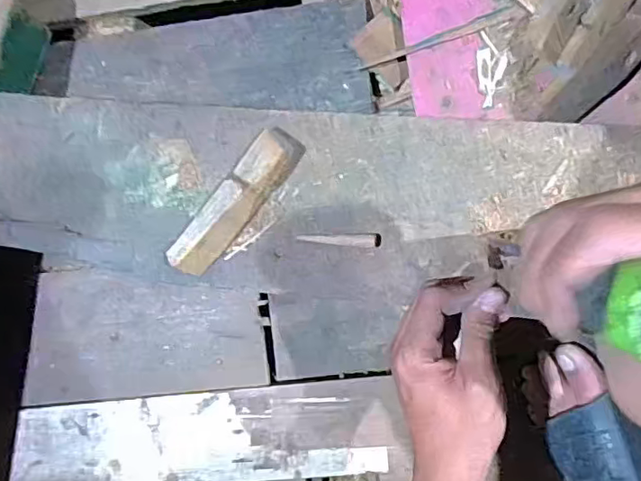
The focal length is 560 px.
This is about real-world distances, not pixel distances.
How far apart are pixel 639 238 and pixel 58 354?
54.1 centimetres

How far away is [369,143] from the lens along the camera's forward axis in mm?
418

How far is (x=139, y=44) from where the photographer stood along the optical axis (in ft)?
1.82

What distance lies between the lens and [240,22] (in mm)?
540

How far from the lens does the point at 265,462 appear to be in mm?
515

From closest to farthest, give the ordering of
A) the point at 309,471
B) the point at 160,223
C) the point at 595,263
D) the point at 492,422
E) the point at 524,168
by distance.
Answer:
the point at 595,263 → the point at 492,422 → the point at 524,168 → the point at 160,223 → the point at 309,471

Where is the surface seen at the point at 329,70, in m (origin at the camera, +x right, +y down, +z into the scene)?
(0.009, -0.159, 0.521)

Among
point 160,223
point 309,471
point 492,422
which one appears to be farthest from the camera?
point 309,471

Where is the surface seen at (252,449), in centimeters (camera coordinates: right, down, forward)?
(-6.3, 19.4, 51.7)

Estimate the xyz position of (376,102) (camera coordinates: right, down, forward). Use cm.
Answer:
(5.4, -13.2, 53.1)

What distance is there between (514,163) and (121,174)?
306mm

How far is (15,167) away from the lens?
0.47 metres

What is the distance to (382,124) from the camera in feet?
1.37

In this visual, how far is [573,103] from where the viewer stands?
46.2 centimetres

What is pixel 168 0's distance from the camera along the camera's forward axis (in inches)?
21.91

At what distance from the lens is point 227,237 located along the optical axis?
0.43m

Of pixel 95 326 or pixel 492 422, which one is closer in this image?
pixel 492 422

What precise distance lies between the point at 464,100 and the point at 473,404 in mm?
288

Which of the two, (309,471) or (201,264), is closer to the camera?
(201,264)

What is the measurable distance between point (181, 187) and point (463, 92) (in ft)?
0.85

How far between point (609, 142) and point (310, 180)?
21.9 centimetres

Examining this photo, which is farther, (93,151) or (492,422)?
(93,151)

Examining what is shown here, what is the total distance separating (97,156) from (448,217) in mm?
284
